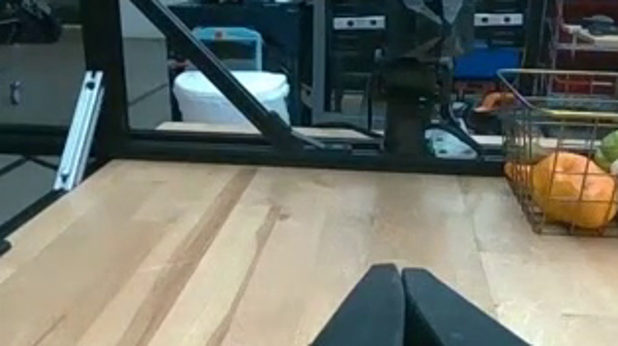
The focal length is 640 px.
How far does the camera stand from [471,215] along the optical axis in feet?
2.078

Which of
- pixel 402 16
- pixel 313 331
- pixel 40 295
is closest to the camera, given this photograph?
pixel 313 331

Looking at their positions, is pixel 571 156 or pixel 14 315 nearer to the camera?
pixel 14 315

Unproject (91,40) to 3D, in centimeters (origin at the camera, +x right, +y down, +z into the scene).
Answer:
(-24.8, -15.2, 75.2)

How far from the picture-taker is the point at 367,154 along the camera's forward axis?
76.2 cm

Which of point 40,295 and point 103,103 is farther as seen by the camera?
point 103,103

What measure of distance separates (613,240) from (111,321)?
1.432 feet

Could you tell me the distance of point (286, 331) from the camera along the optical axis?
1.427 feet

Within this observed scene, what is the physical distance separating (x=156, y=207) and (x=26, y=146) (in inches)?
10.76

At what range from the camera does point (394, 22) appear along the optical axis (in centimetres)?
56.9

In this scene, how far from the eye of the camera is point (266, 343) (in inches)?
16.52

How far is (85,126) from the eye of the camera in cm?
74.0

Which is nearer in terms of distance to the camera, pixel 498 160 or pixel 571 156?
pixel 571 156

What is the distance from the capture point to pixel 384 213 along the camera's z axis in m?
0.638

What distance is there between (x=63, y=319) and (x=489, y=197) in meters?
0.439

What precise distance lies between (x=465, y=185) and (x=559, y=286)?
0.239 meters

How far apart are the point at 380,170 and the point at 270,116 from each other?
0.482 feet

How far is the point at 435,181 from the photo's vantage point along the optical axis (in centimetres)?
72.4

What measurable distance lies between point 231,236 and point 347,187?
0.574 feet

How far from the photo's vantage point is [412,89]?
2.393ft

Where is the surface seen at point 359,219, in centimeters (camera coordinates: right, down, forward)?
(5.0, 4.5, 62.1)

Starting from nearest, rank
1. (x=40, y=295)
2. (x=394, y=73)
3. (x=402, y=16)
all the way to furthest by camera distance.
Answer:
(x=40, y=295), (x=402, y=16), (x=394, y=73)

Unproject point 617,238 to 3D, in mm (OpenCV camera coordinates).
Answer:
(287, 61, 576)
